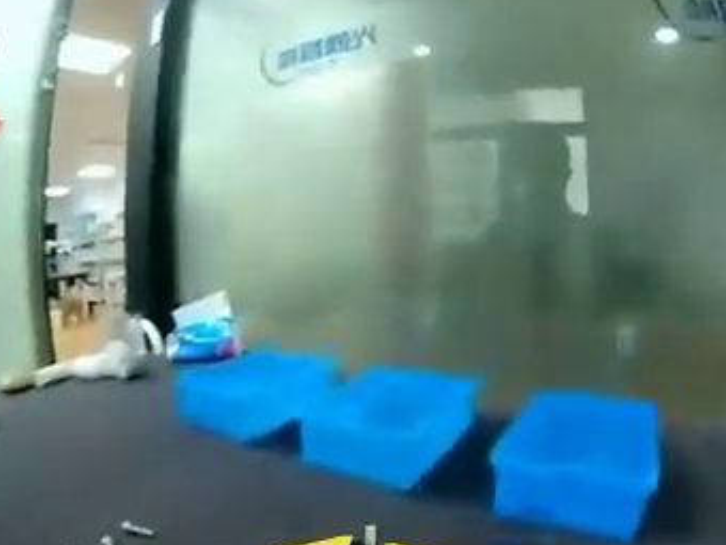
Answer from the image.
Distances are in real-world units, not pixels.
Between the point at (225, 543) and the point at (372, 88), what's the distance? Tell me briefly.
Somewhere around 612 mm.
Okay, how far behind the point at (225, 543) does the point at (635, 1) sit? Tell me briefly.
The point at (635, 1) is farther by 178 mm.
Out of the point at (481, 261) and the point at (302, 154), which one is the farther away? Tell me briefly.
The point at (302, 154) is further.
